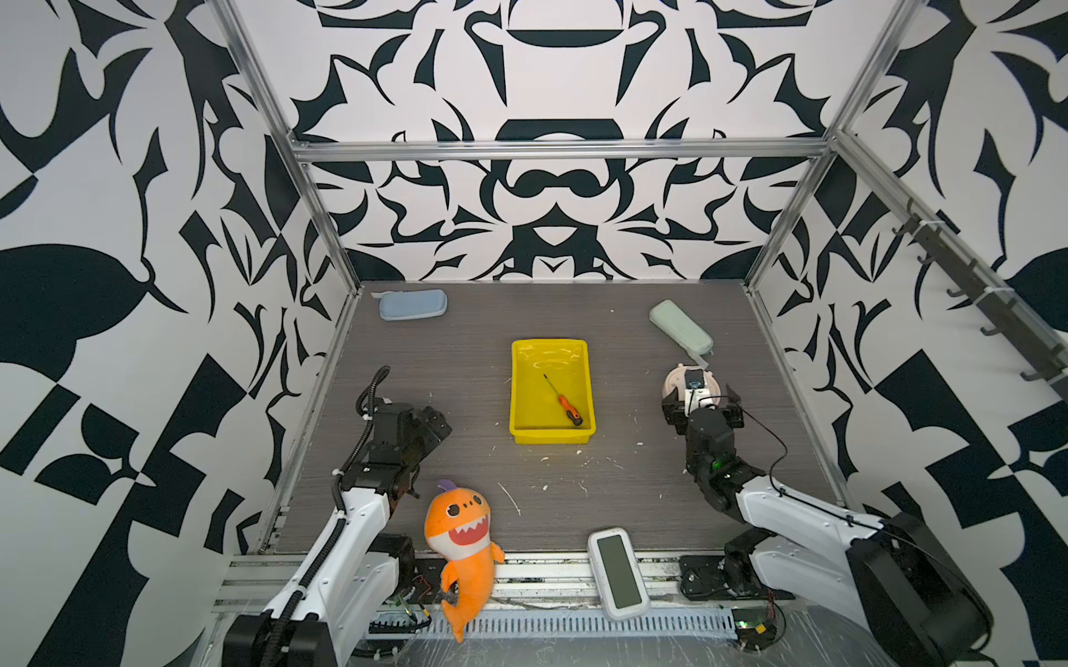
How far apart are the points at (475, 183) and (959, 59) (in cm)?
91.1
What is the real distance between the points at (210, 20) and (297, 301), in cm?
55.0
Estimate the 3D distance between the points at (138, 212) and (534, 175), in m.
0.734
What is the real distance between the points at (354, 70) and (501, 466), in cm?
85.8
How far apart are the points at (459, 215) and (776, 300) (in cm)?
90.4
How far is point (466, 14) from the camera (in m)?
0.770
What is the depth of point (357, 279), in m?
1.270
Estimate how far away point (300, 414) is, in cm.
102.9
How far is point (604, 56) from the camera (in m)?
0.825
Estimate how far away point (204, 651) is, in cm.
69.5
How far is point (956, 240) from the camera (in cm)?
66.8
